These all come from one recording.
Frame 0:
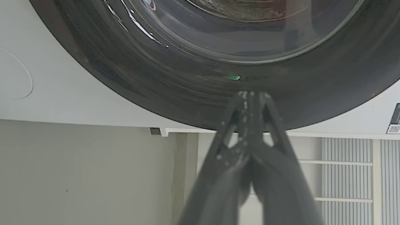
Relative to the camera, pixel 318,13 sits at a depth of 413 mm.
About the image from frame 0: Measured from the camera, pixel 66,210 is 977 mm away.
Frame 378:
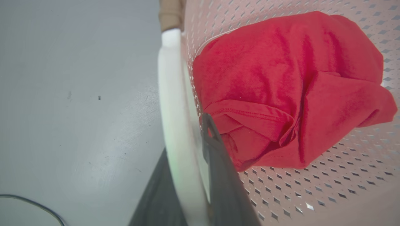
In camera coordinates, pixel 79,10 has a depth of 349 mm.
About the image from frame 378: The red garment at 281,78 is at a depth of 228 mm.
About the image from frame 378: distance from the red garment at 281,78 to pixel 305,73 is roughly 38 mm
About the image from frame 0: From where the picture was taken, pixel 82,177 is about 1049 mm away.
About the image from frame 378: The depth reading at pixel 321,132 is 230 mm.
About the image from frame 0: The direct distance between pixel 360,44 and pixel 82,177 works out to 882 mm.
